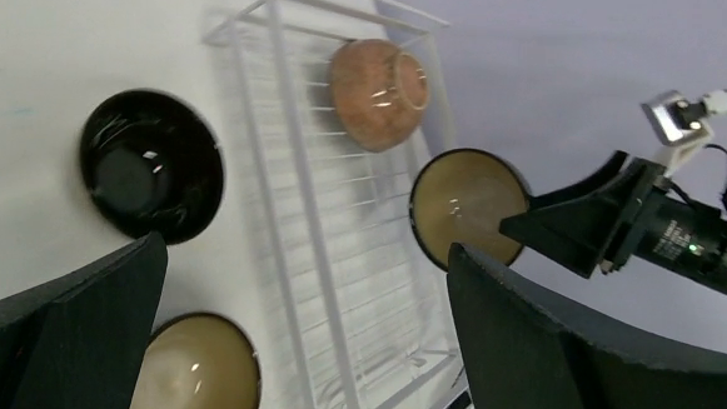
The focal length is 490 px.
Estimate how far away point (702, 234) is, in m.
0.38
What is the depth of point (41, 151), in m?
0.34
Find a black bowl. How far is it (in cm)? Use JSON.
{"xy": [149, 158], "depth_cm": 38.7}
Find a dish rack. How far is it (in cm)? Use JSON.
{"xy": [378, 360], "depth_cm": 58.4}
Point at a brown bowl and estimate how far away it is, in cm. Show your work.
Location: (381, 89)
Opposite edges: (379, 40), (379, 150)
Size in the image = 150 - 40 = 110 px
Real size: about 11.9 cm
Depth = focal length * real size / size in the image = 490 * 11.9 / 110 = 53.0 cm
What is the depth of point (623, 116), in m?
0.63
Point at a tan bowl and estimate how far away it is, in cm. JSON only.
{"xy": [194, 407], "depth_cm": 38.0}
